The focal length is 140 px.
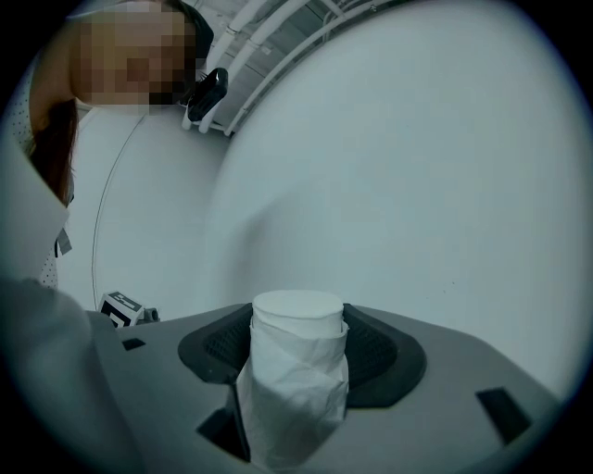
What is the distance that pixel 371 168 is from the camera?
0.465 ft

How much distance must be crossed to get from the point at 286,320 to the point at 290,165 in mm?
271

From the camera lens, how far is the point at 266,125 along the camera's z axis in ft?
1.563

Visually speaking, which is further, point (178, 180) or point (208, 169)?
point (208, 169)

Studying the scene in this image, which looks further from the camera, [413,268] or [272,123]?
[272,123]

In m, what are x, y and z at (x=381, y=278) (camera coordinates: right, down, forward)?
(0.077, 0.039, 0.114)

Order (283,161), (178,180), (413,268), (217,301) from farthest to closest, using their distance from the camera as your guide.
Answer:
(178,180), (217,301), (283,161), (413,268)

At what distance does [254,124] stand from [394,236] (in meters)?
0.908

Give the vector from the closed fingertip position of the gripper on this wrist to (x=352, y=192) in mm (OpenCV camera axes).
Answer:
(72, -104, 48)

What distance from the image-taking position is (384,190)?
0.126 meters

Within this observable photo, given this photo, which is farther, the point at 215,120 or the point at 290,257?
the point at 215,120

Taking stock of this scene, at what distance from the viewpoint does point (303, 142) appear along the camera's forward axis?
0.254 metres

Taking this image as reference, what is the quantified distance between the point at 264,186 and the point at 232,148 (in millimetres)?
944

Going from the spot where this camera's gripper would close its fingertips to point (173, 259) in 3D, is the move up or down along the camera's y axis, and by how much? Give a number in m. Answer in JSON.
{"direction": "down", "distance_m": 0.115}

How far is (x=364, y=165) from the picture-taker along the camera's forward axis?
0.148 m

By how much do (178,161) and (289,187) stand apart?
129.5cm

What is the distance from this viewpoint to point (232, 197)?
0.516 metres

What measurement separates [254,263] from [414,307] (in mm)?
267

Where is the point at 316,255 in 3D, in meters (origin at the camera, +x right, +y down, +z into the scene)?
(0.024, 0.026, 0.173)

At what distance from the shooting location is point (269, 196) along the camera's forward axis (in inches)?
11.59

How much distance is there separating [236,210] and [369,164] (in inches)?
15.92

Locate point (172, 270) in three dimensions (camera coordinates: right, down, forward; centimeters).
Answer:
(-84.8, 24.2, 75.5)

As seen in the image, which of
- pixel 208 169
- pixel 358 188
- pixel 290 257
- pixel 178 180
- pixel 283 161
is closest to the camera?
pixel 358 188

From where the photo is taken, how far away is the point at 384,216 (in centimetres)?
12.3

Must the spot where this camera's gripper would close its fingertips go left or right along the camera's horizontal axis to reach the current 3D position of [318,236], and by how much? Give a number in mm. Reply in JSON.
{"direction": "right", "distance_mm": 34}

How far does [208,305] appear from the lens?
49.3cm

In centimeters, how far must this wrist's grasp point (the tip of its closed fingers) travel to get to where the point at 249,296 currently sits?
19.8
